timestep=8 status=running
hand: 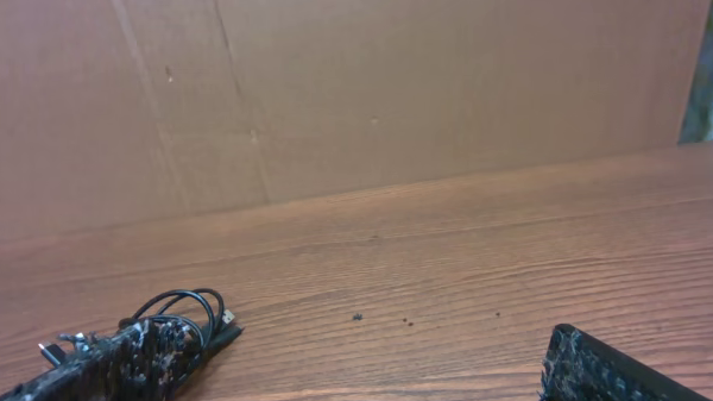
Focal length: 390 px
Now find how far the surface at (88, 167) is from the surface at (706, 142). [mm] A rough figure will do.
Around 1001 millimetres.
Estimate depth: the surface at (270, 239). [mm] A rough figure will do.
Around 539 millimetres.
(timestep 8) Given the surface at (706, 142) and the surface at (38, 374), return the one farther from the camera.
The surface at (706, 142).
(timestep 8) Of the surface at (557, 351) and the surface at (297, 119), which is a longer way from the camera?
The surface at (297, 119).
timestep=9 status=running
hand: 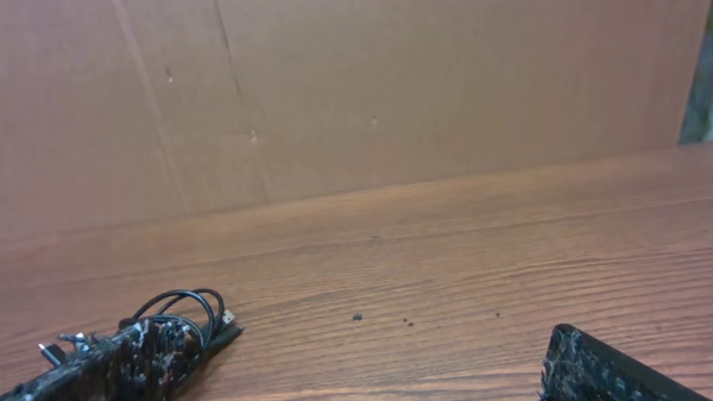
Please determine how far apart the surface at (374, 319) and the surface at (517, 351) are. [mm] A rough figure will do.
Around 126 millimetres.
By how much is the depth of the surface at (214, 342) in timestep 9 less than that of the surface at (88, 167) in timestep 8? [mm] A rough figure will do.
283 millimetres.
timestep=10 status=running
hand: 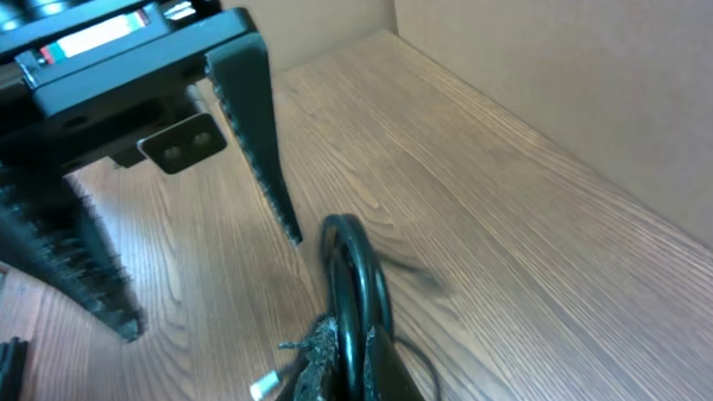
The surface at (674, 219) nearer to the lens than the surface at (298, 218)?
Yes.
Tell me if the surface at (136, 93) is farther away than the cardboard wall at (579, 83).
No.
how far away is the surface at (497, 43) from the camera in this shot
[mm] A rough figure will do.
Around 562 millimetres.
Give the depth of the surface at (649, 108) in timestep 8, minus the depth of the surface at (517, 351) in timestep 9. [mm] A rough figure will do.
285 millimetres.
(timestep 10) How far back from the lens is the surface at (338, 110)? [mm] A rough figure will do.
Around 709 millimetres.
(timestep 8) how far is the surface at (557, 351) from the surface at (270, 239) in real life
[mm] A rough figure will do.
Around 480 millimetres.
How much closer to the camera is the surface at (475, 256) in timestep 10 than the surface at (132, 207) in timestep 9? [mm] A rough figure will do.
223 millimetres.
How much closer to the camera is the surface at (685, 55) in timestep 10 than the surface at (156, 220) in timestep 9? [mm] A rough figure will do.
335 millimetres.
